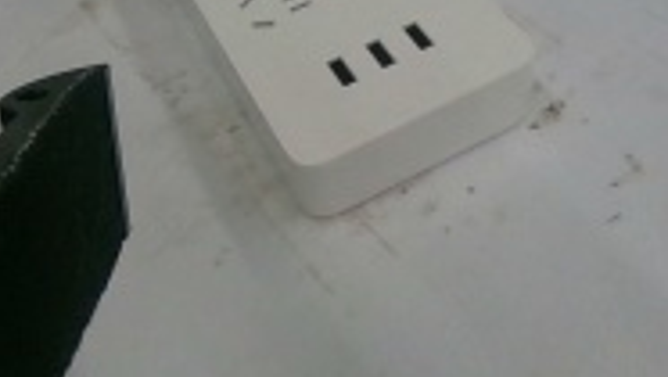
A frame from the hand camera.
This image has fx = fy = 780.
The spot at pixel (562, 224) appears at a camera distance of 23.9 centimetres.
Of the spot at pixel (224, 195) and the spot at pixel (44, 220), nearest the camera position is the spot at pixel (44, 220).
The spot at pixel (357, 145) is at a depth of 22.9 centimetres.
